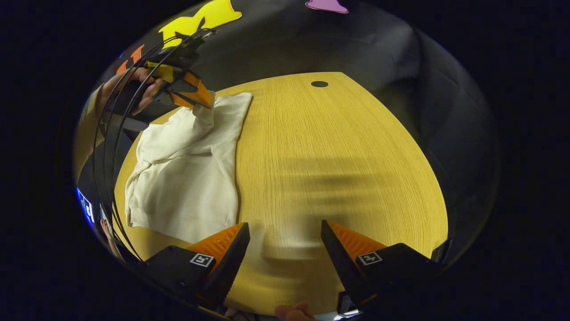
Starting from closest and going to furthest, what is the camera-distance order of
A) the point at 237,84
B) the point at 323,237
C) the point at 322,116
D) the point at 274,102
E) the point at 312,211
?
1. the point at 323,237
2. the point at 312,211
3. the point at 322,116
4. the point at 274,102
5. the point at 237,84

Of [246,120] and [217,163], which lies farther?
[246,120]

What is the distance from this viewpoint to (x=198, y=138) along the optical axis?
279 millimetres

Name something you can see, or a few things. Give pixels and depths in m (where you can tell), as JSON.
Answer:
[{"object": "sleeve cuff", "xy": [205, 111]}, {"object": "garment", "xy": [187, 169], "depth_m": 0.238}]

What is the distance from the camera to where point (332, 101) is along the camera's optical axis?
12.75 inches

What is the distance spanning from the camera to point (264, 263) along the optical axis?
0.471 feet

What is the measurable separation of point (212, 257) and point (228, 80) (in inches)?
25.10

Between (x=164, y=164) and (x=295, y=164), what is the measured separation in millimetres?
327

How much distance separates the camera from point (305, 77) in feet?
1.454

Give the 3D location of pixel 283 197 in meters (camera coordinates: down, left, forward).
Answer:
(0.053, 0.003, 0.199)

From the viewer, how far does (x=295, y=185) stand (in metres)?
0.207

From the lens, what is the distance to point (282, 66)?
0.442 metres

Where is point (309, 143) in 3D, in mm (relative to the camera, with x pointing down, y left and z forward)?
(-42, -42, 250)

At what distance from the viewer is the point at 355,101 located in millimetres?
315

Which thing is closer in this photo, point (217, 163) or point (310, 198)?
point (310, 198)

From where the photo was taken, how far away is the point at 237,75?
44.9cm

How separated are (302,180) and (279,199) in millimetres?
46

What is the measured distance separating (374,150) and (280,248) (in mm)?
233
